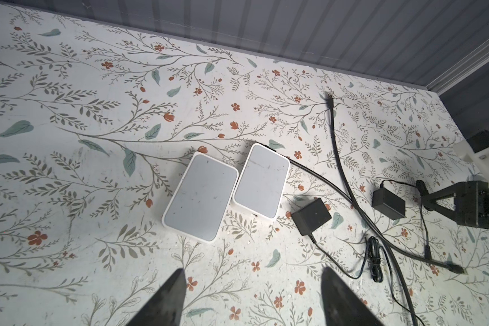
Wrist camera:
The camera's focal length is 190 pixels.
> The black power block at <387, 203>: still ahead of the fingertips after they advance 4.2 inches in the direction they face? (Y/N)
Y
> Is the black power block at <387, 203> positioned to the left or right of the gripper in this frame?
Confirmed: right.
